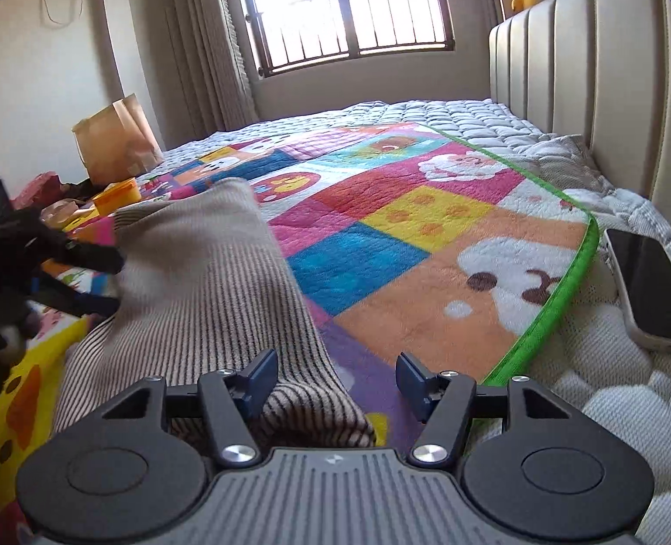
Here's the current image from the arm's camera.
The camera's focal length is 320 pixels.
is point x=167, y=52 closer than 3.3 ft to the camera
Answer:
no
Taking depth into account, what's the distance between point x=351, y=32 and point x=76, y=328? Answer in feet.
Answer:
7.5
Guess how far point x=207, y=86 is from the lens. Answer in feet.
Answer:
6.7
